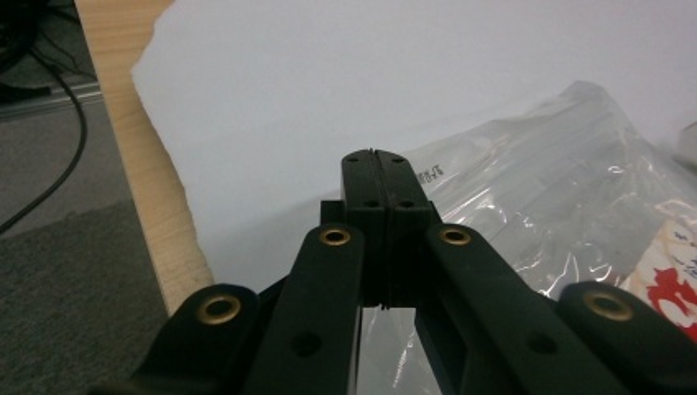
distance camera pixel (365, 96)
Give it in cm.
Around 19.6 centimetres
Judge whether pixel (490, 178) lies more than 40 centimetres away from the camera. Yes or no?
No
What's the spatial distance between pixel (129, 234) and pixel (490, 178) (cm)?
Around 92.7 centimetres
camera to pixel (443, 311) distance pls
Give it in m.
Around 0.073 metres
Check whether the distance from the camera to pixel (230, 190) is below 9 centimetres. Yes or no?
No
